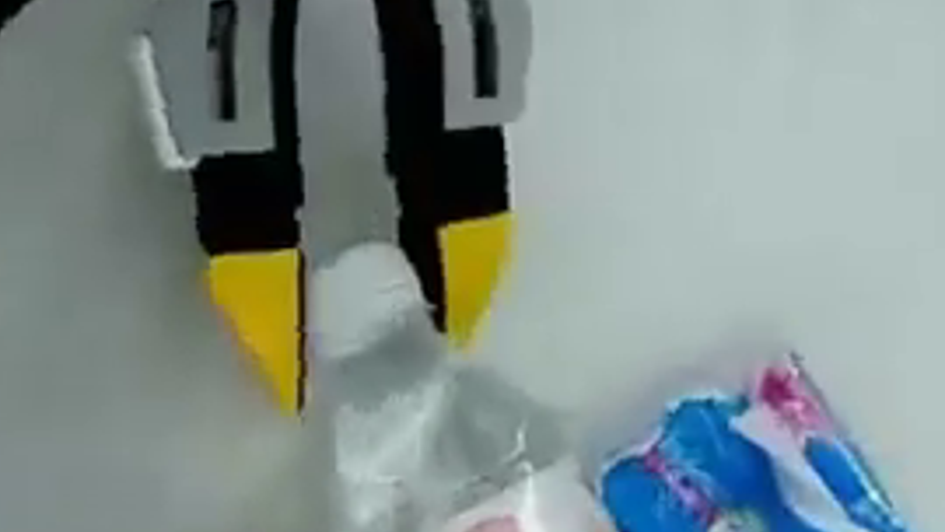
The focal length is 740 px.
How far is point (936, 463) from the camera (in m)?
0.26
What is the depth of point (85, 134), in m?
0.20
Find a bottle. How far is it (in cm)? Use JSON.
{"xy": [467, 512], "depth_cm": 15.3}
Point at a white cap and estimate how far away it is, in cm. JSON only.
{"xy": [365, 288], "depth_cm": 17.7}
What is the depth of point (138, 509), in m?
0.18
